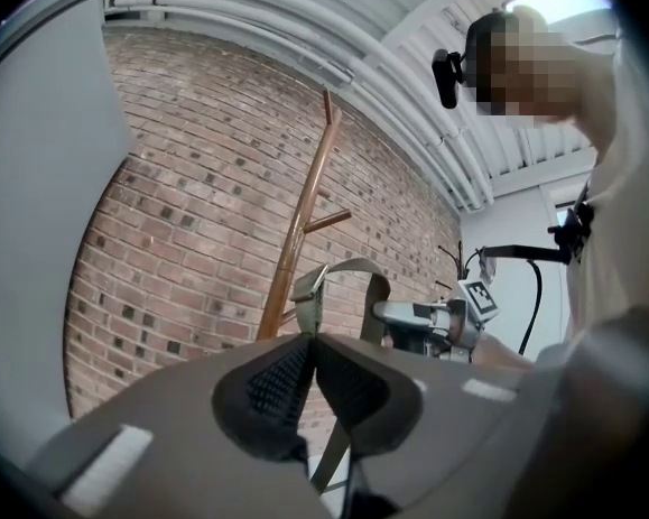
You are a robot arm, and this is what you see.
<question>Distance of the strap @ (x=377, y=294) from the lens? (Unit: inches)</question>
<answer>9.2 in</answer>
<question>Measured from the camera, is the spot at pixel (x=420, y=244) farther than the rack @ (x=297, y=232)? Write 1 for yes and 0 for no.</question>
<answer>1</answer>
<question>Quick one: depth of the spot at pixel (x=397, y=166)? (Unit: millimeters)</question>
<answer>1125 mm</answer>
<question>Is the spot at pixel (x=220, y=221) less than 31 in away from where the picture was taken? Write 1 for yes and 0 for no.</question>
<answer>1</answer>
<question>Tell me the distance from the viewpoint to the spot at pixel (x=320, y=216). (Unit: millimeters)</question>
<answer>716 mm</answer>
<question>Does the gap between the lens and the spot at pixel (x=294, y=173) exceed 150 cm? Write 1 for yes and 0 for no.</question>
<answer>0</answer>
